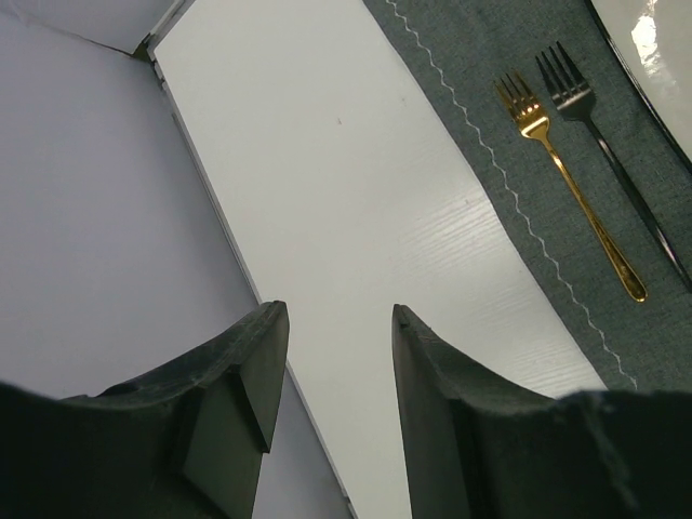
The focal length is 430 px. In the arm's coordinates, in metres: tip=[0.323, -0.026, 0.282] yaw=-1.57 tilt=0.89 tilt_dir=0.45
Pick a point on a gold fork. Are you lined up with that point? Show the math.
Gold fork: at (527, 112)
Spot straight below the gripper: (491, 253)
Gap right in the image ≈ 0.026 m
Gap up in the image ≈ 0.120 m
Image right, in the arm's axes = (cos(yaw), sin(yaw)) = (cos(-1.57), sin(-1.57)) = (0.001, -1.000)
Image up, in the arm's axes = (-sin(yaw), cos(yaw)) = (1.000, 0.001)
Move = gap right · image right + gap up · image up = 0.026 · (0.001, -1.000) + 0.120 · (1.000, 0.001) = (0.120, -0.026) m
New position = tip + move = (0.323, -0.026) + (0.120, -0.026) = (0.443, -0.052) m
Length of the move = √(0.120² + (-0.026)²) = 0.123 m
Lined up (within 0.02 m)? 0.123 ≥ 0.02, so no
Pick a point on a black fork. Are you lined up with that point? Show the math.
Black fork: at (573, 96)
Spot straight below the gripper: (491, 253)
Gap right in the image ≈ 0.061 m
Gap up in the image ≈ 0.129 m
Image right, in the arm's axes = (cos(yaw), sin(yaw)) = (cos(-1.57), sin(-1.57)) = (0.001, -1.000)
Image up, in the arm's axes = (-sin(yaw), cos(yaw)) = (1.000, 0.001)
Move = gap right · image right + gap up · image up = 0.061 · (0.001, -1.000) + 0.129 · (1.000, 0.001) = (0.129, -0.061) m
New position = tip + move = (0.323, -0.026) + (0.129, -0.061) = (0.452, -0.087) m
Length of the move = √(0.129² + (-0.061)²) = 0.143 m
Lined up (within 0.02 m)? 0.143 ≥ 0.02, so no
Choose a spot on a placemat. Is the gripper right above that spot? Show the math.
Placemat: at (457, 43)
Spot straight below the gripper: (491, 253)
Gap right in the image ≈ -0.034 m
Gap up in the image ≈ 0.186 m
Image right, in the arm's axes = (cos(yaw), sin(yaw)) = (cos(-1.57), sin(-1.57)) = (0.001, -1.000)
Image up, in the arm's axes = (-sin(yaw), cos(yaw)) = (1.000, 0.001)
Move = gap right · image right + gap up · image up = -0.034 · (0.001, -1.000) + 0.186 · (1.000, 0.001) = (0.186, 0.034) m
New position = tip + move = (0.323, -0.026) + (0.186, 0.034) = (0.509, 0.008) m
Length of the move = √(0.186² + 0.034²) = 0.189 m
Lined up (within 0.02 m)? 0.189 ≥ 0.02, so no
